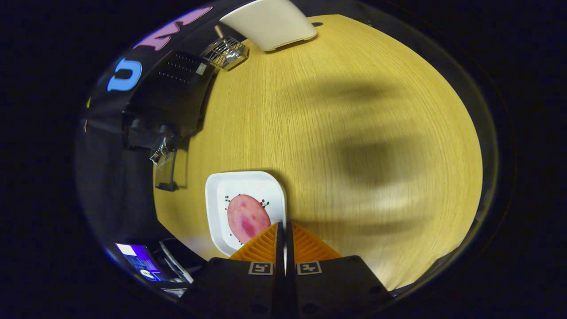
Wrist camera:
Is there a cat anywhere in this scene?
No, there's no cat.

Which is farther from the spot the photo was taken from, pixel x=340, y=130 or pixel x=256, y=89? Answer in a sentence.
In this photo, of pixel x=340, y=130 and pixel x=256, y=89, the more distant one is pixel x=256, y=89.

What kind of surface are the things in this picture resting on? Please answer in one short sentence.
They are resting on a light, yellowish tabletop with a wood grain.

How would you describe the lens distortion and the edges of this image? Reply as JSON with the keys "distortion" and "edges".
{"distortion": "strong fisheye curve", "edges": "black and dark"}

i need the depth for the white square plate at x=221, y=186
Answer in a sentence.
From the lens, the white square plate at x=221, y=186 is about 8.6 inches away.

